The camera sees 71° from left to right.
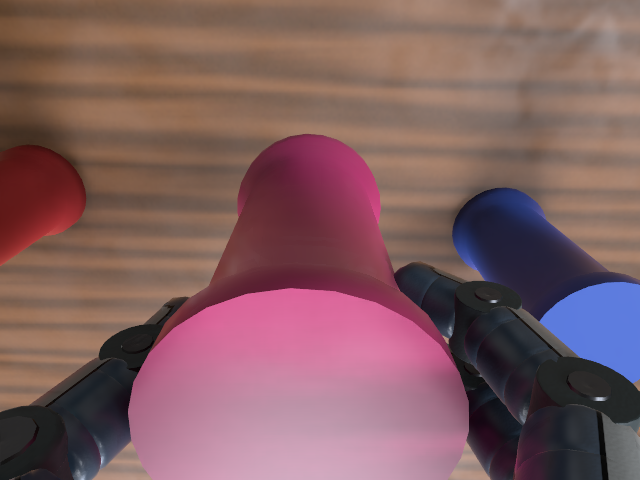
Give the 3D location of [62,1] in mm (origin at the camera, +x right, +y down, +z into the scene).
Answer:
(-150, -139, 260)

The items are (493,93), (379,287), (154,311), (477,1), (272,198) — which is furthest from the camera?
(154,311)

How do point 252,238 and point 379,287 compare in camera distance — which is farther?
point 252,238

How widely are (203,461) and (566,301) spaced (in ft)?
0.540

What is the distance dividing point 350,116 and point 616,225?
0.667 ft

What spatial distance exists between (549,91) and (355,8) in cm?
13.1

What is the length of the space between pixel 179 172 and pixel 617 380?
279 millimetres

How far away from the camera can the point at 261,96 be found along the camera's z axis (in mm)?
280

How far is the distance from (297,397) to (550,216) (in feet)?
0.948

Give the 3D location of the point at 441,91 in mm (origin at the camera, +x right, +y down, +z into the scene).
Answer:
(76, -93, 278)

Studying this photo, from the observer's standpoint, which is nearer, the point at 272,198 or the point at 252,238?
the point at 252,238

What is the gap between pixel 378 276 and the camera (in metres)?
0.096

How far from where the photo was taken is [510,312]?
8.8 centimetres

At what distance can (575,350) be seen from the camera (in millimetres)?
199

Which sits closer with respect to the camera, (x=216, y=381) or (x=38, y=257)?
(x=216, y=381)

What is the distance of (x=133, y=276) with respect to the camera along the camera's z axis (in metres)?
0.334

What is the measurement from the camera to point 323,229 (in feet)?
0.346

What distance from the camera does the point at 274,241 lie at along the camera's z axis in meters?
0.100

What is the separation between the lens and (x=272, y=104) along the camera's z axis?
28.2cm

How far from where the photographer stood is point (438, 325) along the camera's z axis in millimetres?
99

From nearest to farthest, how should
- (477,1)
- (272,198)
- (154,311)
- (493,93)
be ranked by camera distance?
(272,198) → (477,1) → (493,93) → (154,311)

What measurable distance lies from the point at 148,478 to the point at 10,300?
211 mm

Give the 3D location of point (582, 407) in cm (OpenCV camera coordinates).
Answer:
(3.8, 2.4, 6.4)
